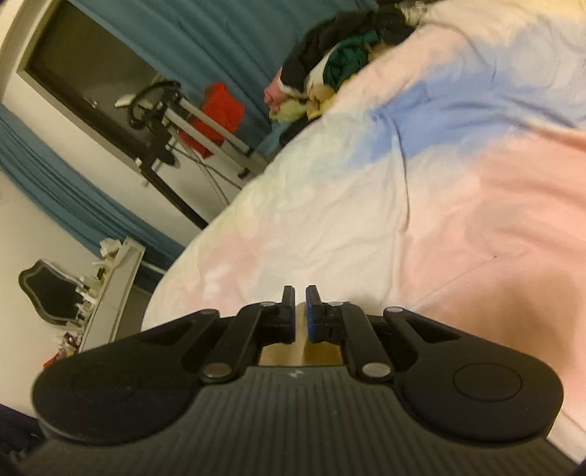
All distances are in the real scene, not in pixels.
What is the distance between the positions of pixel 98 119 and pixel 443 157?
197.2 centimetres

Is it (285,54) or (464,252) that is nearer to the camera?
(464,252)

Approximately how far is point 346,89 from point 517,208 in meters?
0.38

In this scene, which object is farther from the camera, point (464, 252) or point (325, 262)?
point (325, 262)

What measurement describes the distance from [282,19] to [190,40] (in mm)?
491

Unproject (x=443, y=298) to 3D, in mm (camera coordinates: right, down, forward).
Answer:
(101, 47, 166)

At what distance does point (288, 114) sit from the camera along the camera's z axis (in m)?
1.15

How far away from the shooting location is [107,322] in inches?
44.30

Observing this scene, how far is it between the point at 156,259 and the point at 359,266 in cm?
194.3

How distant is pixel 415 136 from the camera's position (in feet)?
0.89

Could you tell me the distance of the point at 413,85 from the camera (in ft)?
1.03

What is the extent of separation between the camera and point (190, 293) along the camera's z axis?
0.47 meters

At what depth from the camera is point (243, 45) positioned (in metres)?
1.18

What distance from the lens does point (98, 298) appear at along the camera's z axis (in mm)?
1167

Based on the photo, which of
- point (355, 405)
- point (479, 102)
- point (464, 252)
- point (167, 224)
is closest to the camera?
point (355, 405)

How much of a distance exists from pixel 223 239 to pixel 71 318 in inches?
60.49

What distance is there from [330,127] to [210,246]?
0.32 meters

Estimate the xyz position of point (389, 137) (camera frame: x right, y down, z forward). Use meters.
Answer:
(0.110, -0.112, 0.303)

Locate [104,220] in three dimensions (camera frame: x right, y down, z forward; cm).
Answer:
(-137.0, -7.4, 157.9)

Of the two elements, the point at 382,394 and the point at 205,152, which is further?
the point at 205,152

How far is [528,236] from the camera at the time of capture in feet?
0.45

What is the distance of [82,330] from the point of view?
1095mm

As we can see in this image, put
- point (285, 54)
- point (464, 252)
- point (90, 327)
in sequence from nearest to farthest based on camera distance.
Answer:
point (464, 252), point (90, 327), point (285, 54)
